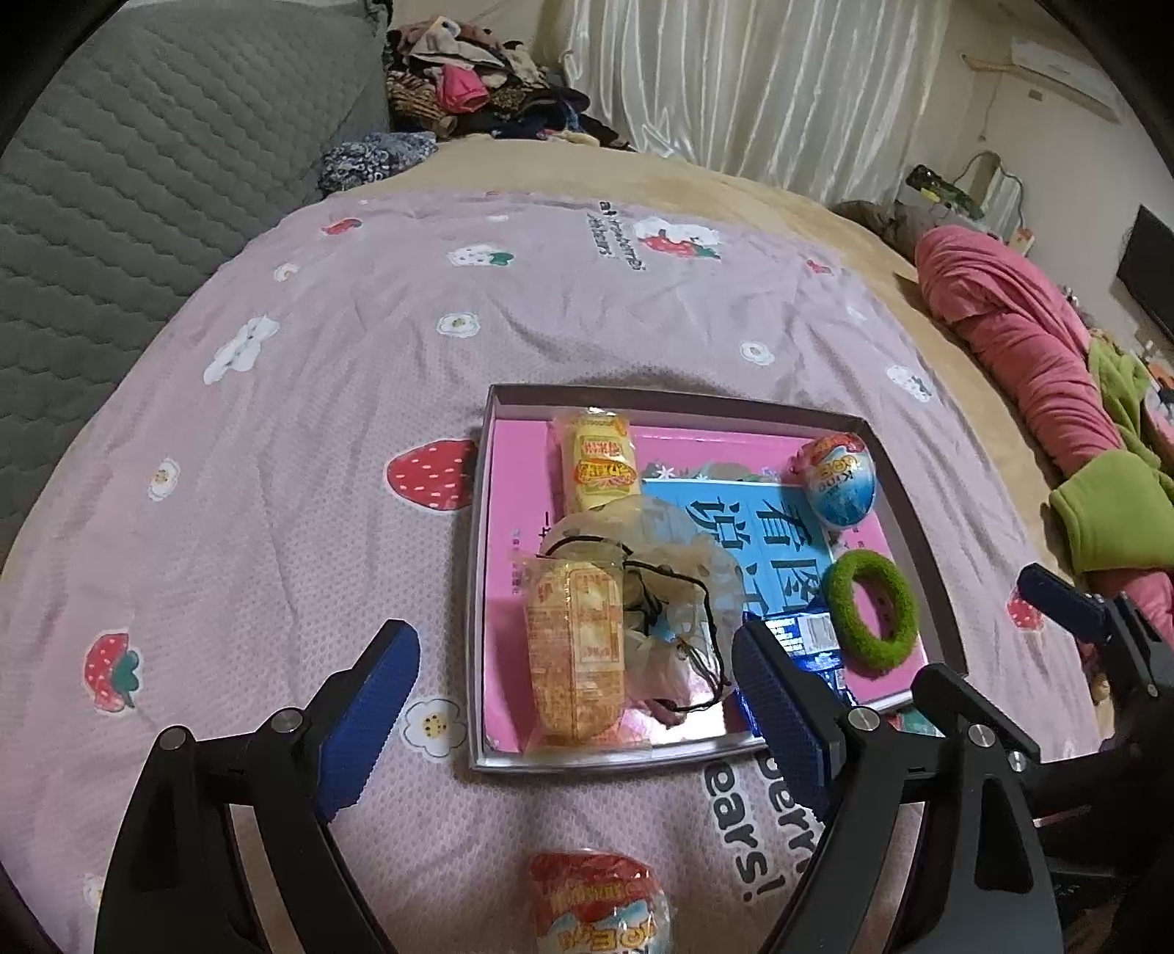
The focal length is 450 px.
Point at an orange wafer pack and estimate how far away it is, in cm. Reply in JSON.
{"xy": [576, 649], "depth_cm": 18.0}
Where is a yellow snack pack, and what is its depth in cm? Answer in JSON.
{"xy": [599, 459], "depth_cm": 26.0}
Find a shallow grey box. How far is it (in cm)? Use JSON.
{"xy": [481, 514], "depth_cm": 24.4}
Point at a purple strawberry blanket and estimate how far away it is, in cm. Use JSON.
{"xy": [329, 440], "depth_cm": 27.4}
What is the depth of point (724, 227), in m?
0.64
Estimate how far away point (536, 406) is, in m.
0.30
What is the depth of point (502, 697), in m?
0.20
